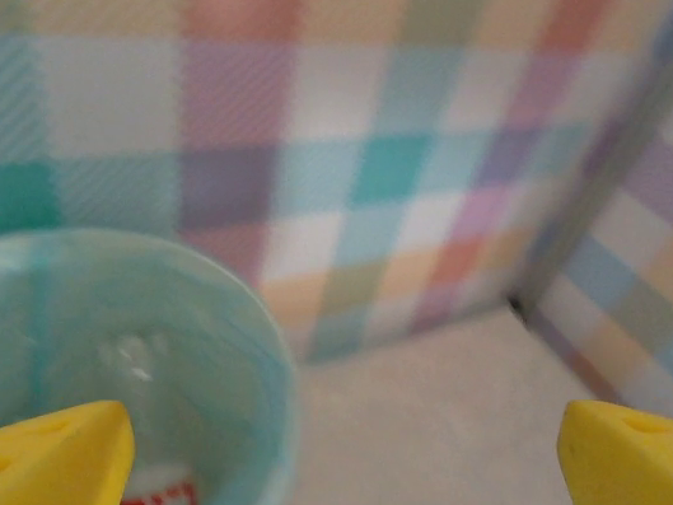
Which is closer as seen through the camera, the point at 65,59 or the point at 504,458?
the point at 65,59

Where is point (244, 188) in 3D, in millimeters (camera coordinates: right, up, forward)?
(-81, 57, 444)

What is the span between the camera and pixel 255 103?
0.391m

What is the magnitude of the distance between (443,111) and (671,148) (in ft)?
1.224

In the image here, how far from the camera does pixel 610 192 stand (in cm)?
72.7

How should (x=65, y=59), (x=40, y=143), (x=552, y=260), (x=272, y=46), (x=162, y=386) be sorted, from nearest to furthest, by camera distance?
(x=65, y=59) < (x=40, y=143) < (x=272, y=46) < (x=162, y=386) < (x=552, y=260)

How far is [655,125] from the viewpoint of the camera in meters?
0.654

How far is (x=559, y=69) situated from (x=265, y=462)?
49.4 cm

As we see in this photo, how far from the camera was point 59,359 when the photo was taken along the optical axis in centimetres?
39.9

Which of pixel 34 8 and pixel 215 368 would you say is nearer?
pixel 34 8

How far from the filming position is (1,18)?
278mm

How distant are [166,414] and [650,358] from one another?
2.229ft

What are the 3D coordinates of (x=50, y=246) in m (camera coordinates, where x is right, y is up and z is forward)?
(-0.203, 0.005, 0.354)

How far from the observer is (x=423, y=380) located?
700 mm

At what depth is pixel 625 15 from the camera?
52.5 centimetres

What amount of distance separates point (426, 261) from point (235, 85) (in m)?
0.388

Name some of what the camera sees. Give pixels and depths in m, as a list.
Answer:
- bin (267, 372): 0.326 m

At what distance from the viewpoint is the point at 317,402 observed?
0.639m
